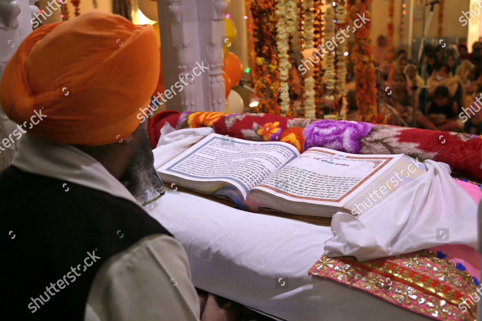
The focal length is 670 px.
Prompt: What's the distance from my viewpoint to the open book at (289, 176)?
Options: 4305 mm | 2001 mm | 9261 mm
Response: 2001 mm

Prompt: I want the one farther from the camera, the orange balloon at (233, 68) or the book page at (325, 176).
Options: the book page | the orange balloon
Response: the orange balloon

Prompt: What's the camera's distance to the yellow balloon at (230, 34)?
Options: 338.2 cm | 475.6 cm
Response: 338.2 cm

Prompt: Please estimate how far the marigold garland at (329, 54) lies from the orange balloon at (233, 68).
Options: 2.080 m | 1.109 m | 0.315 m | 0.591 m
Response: 0.591 m

